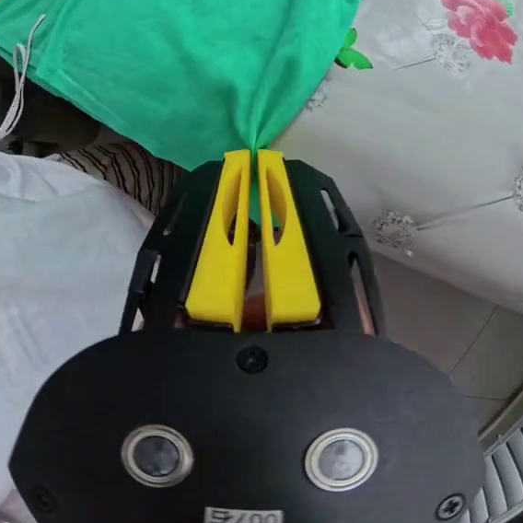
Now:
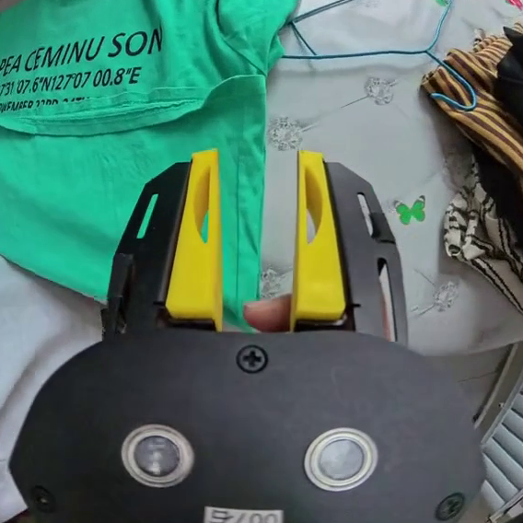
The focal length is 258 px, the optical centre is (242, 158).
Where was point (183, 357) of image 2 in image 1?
on the gripper
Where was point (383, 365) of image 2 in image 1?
on the gripper
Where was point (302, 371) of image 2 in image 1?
on the gripper
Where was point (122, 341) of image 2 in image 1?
on the gripper
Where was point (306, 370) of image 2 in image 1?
on the gripper
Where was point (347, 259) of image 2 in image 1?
on the gripper
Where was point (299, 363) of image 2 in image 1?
on the gripper
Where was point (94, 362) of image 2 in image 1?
on the gripper
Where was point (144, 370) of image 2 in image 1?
on the gripper
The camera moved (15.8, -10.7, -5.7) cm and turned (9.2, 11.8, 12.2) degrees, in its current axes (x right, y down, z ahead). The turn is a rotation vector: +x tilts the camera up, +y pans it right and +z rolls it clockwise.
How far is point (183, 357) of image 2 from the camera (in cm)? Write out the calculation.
In image 1: it moves with the camera, so can't triangulate
Estimated depth ≈ 4.4 cm
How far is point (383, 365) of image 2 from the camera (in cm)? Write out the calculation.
In image 1: it moves with the camera, so can't triangulate
Estimated depth ≈ 4.0 cm
